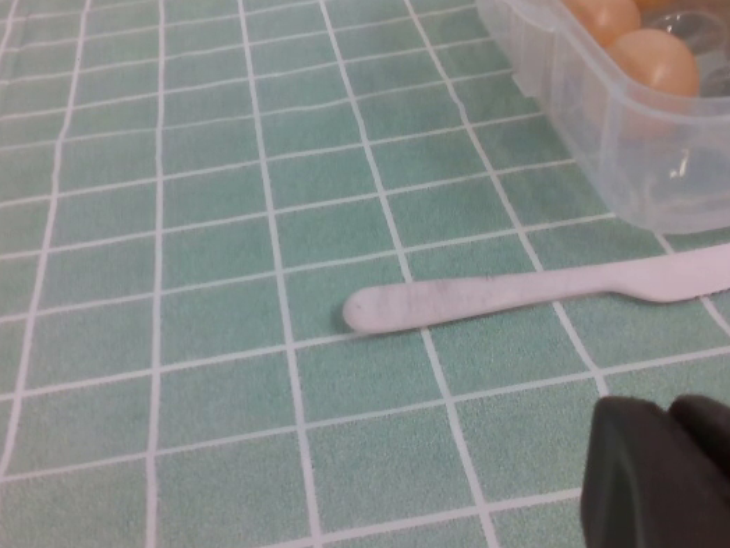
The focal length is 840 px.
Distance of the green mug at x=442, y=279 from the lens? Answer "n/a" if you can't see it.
n/a
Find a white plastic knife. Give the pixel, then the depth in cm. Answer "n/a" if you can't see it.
x=548, y=292, 30.7 cm
